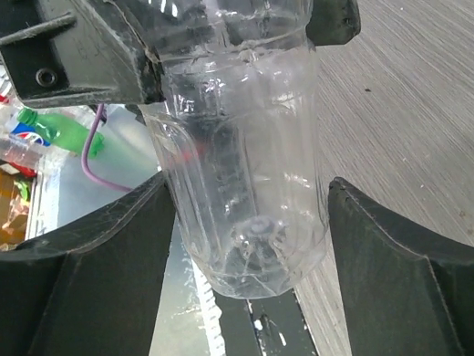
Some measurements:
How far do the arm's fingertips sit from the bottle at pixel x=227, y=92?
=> 64 mm
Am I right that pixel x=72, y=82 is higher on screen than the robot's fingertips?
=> yes
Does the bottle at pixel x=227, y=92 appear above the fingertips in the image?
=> yes
